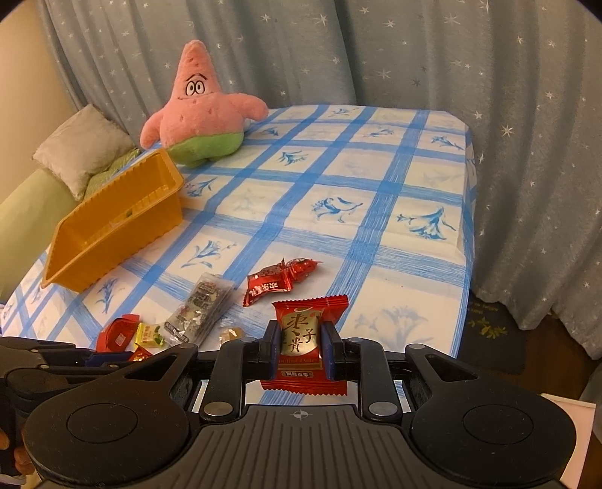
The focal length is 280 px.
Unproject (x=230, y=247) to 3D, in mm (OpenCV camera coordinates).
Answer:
(-85, -15, 332)

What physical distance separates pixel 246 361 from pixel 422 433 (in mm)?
60

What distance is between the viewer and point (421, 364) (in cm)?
7.7

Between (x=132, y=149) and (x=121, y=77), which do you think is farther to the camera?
(x=132, y=149)

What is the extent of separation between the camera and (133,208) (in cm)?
46.6

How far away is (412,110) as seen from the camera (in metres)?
0.516

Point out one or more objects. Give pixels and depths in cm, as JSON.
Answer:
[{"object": "pink plush toy", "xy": [199, 109], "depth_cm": 41.7}, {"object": "red date packet", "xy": [305, 339], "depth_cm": 13.3}]

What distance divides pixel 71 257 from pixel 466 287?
1.935 ft

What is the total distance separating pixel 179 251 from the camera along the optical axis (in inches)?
13.77

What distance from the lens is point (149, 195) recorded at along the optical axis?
1.576ft

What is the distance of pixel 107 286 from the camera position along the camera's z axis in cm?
33.8

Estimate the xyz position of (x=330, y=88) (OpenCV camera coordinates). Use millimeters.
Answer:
(70, -404, 574)

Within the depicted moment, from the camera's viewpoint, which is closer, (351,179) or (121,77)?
(351,179)

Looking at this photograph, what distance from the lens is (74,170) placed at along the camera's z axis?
931 millimetres

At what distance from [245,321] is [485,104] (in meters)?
0.637

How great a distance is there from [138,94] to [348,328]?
4.385 feet

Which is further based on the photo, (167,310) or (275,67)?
(275,67)

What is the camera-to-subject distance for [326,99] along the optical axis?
0.604 m
